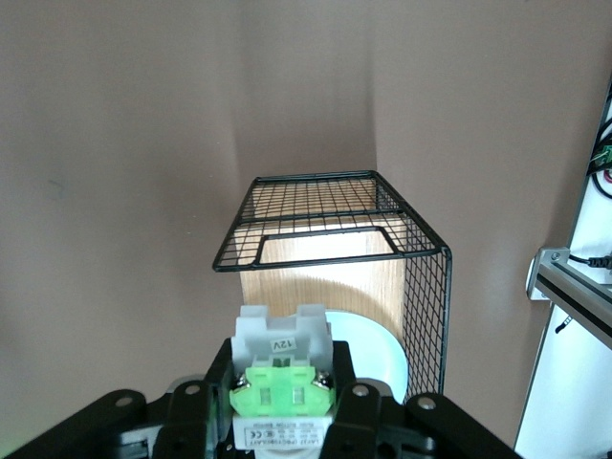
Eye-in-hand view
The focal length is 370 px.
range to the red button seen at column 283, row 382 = 135 millimeters
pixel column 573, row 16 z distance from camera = 417 millimeters
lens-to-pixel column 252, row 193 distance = 438 millimeters
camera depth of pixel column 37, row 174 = 464 millimeters
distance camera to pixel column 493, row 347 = 578 millimeters
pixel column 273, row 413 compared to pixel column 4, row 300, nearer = pixel column 273, row 413
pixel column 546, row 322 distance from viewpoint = 564 millimeters
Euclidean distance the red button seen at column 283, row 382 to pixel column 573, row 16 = 514 millimeters
